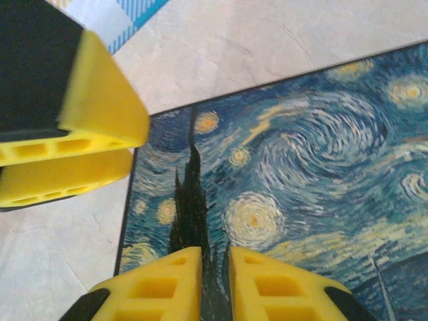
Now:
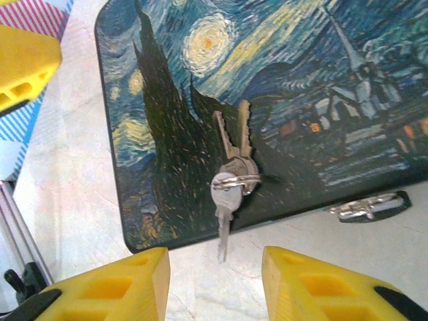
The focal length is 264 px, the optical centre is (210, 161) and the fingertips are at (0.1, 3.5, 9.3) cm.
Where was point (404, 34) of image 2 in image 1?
out of view
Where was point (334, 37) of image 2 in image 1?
[378, 295]
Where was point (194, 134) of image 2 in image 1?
[216, 306]
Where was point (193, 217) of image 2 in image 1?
out of view
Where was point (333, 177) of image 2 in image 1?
out of view
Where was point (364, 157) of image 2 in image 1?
out of view
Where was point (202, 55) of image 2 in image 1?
[246, 229]
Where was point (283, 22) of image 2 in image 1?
[332, 248]
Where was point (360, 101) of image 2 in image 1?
out of view
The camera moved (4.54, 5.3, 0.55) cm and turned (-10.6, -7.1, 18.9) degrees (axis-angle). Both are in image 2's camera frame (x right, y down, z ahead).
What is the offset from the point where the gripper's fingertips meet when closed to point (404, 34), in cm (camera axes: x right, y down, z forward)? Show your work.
In image 1: out of view, so can't triangulate
Depth ≈ 8.2 cm
Right of the camera = (x - centre x) · depth / focal length = (404 - 210) · 8.2 / 264 = 6.0 cm
Down from the camera = (y - centre y) · depth / focal length = (34 - 161) · 8.2 / 264 = -3.9 cm
From the fingertips = (right, down, depth) - fingertips = (6.0, -3.9, 8.2) - (0.1, 3.5, 9.3) = (5.9, -7.4, -1.1) cm
Between the fingers? no
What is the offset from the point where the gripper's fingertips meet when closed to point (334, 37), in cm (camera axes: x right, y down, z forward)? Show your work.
In image 1: (378, 295)
Lens distortion: small
Corrected for the turn = (378, 295) rotated by (10.6, 7.1, -18.9) degrees = (445, 181)
Shift in y = 181 - 37 = 144 px
Pixels from centre = 181 - 161 = 20 px
Depth = (focal length · move down - pixels from centre · move ahead) / shift = (264 · 5.3 - 20 · 0.55) / 144 = (1399.2 - 11) / 144 = 1388.2 / 144 = 9.6 cm
Right of the camera = (x - centre x) · depth / focal length = (334 - 210) · 9.6 / 264 = 4.5 cm
Down from the camera = (y - centre y) · depth / focal length = (37 - 161) · 9.6 / 264 = -4.5 cm
From the fingertips = (right, down, depth) - fingertips = (4.5, -4.5, 9.6) - (0.1, 3.5, 9.3) = (4.4, -8.0, 0.3) cm
Between the fingers? no
